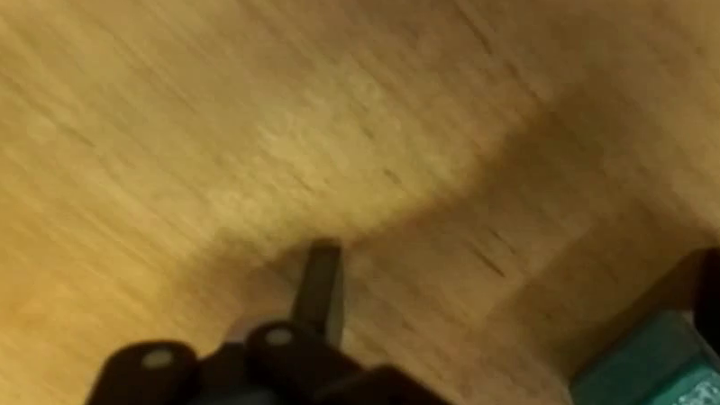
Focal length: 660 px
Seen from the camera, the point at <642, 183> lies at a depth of 6 inches.
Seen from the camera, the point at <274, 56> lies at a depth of 6 inches.
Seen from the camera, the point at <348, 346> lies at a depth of 7 inches.
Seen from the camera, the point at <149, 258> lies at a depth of 7 inches.
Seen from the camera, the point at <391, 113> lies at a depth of 6 inches.
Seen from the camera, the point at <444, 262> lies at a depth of 6 inches.
